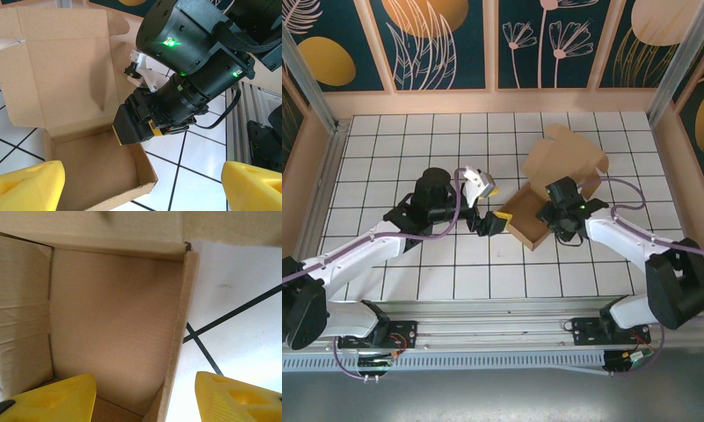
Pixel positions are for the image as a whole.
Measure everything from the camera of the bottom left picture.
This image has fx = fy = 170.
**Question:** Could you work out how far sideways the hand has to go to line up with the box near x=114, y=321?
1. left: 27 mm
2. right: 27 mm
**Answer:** 1.

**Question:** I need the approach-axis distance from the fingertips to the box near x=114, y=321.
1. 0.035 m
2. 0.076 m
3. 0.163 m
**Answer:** 2.

